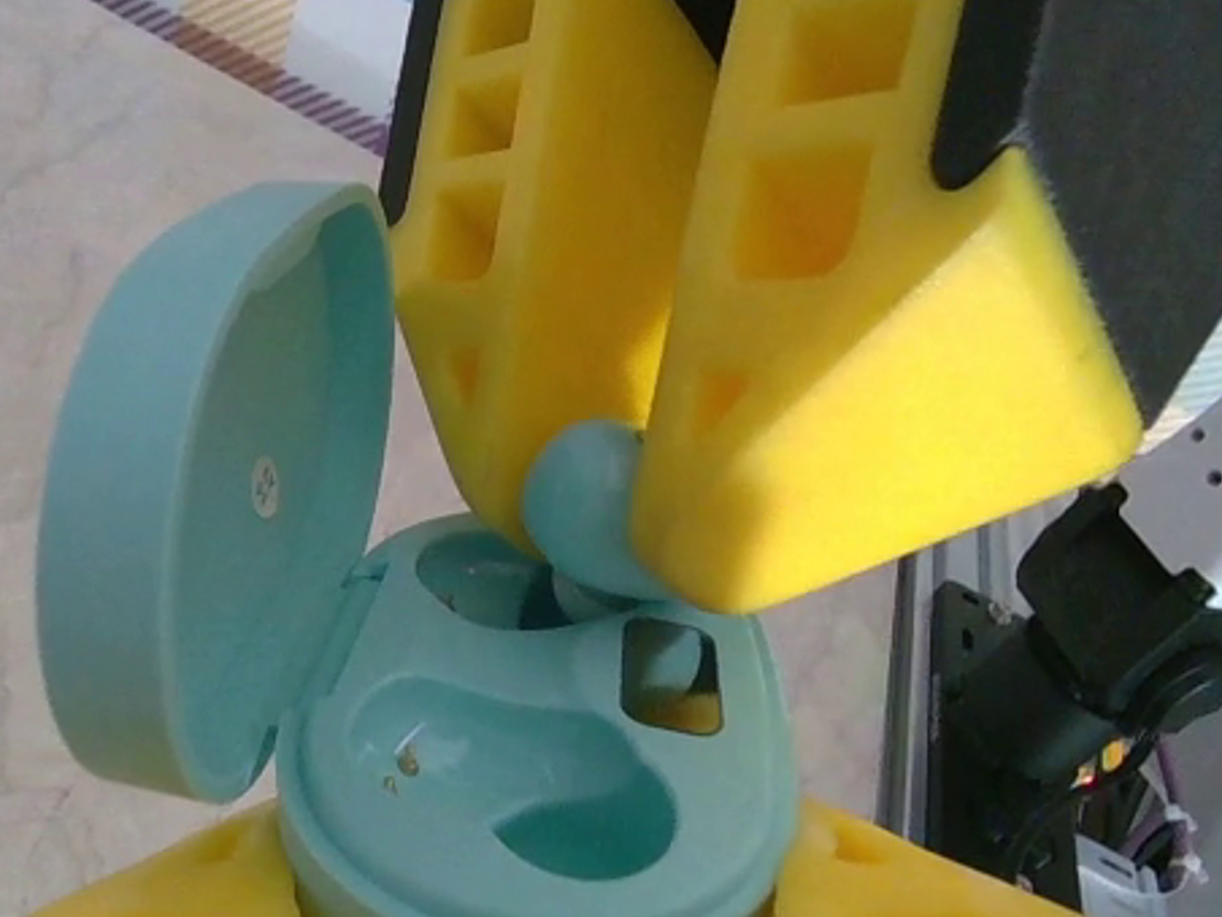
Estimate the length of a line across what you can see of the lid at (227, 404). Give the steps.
Actual size ≈ 4.4 cm
Endpoints: (151, 786), (271, 186)
Size in pixels = √((271 - 151)² + (786 - 186)²) = 612 px
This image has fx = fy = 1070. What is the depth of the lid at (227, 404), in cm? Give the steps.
Distance from the camera = focal length × actual size / size in pixels = 1070 × 4.4 / 612 = 7.7 cm
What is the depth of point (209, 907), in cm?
7.0
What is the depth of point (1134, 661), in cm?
41.1
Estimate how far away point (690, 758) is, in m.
0.08
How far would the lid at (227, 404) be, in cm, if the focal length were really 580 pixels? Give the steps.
Distance from the camera = focal length × actual size / size in pixels = 580 × 4.4 / 612 = 4.2 cm
